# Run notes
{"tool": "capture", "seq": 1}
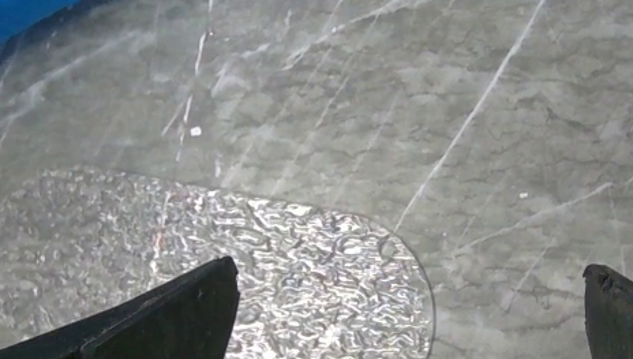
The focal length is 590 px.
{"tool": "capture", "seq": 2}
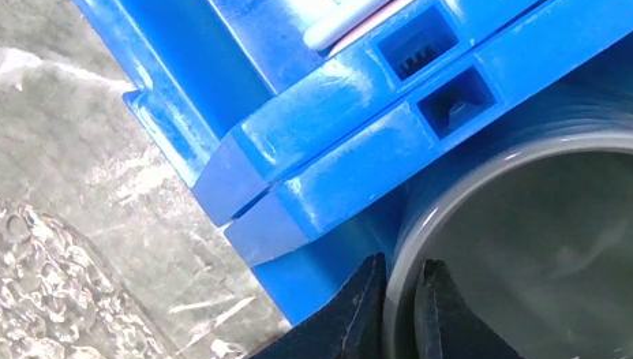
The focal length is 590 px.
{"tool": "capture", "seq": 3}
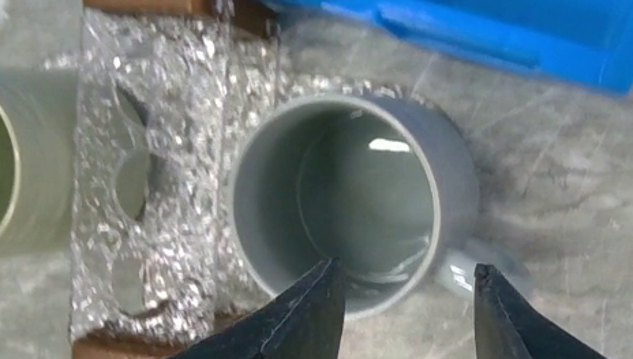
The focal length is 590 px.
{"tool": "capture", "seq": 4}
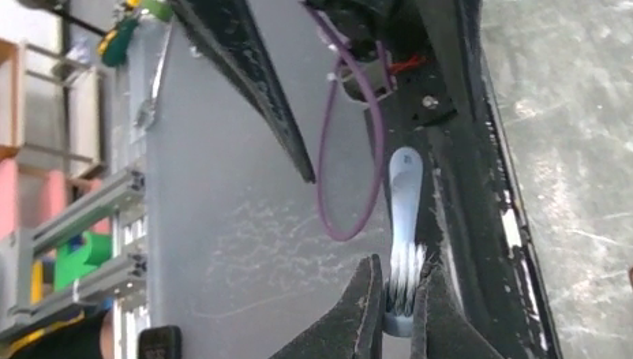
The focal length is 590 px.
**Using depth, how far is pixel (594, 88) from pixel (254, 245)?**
389 mm

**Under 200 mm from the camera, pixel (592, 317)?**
no

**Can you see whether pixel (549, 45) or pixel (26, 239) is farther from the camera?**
pixel (26, 239)

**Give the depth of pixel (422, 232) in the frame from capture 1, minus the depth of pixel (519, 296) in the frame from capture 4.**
-110 mm

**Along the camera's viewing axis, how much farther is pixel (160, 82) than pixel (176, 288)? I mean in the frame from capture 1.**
272 mm

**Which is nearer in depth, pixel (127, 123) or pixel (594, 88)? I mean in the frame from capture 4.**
pixel (594, 88)

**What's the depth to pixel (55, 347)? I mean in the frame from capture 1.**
98 mm

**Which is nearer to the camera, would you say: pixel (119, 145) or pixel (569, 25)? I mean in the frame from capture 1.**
pixel (569, 25)

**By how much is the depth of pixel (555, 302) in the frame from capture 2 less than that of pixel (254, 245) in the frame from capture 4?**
488 mm

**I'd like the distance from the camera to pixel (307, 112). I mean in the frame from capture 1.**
360 mm

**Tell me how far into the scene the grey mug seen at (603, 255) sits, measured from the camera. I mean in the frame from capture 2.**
169 mm

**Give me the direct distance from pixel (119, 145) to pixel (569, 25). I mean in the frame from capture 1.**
284 mm

